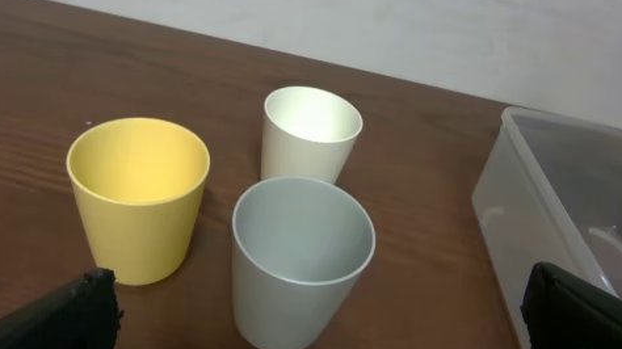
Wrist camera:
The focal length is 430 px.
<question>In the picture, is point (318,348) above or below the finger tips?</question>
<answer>below</answer>
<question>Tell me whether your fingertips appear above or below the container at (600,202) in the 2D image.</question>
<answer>below</answer>
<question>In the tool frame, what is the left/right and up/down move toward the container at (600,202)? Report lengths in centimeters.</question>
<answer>right: 27.9, down: 16.5</answer>
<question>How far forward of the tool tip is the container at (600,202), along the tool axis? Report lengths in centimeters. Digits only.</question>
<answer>27.1</answer>
